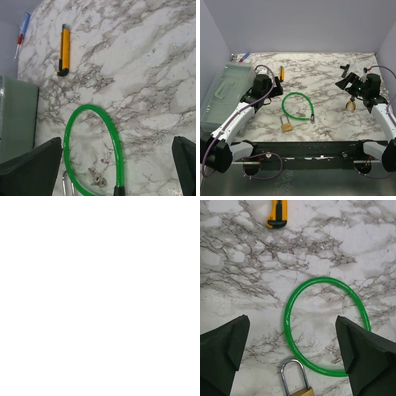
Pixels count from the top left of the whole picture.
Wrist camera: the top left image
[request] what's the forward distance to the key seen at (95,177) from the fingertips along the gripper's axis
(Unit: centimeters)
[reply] About 8.9 centimeters, forward only.
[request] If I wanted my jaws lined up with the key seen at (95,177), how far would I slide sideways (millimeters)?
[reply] It comes to 59 millimeters left.
